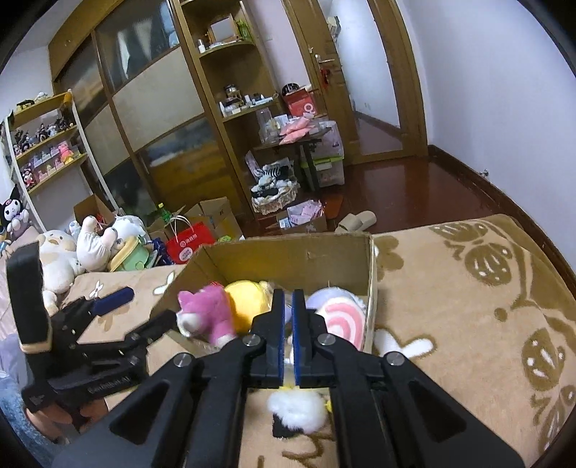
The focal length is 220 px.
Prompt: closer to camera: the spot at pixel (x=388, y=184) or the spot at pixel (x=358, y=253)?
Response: The spot at pixel (x=358, y=253).

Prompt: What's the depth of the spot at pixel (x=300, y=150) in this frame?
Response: 1.45 m.

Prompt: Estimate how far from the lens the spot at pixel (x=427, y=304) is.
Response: 0.23 m.

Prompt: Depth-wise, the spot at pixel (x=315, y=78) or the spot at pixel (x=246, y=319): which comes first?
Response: The spot at pixel (x=246, y=319).

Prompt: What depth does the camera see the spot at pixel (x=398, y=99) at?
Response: 1.38 m.

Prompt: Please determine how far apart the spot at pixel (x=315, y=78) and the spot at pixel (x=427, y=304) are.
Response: 1.71 m.

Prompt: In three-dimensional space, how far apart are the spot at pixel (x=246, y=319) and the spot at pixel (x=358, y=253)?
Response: 0.16 m.

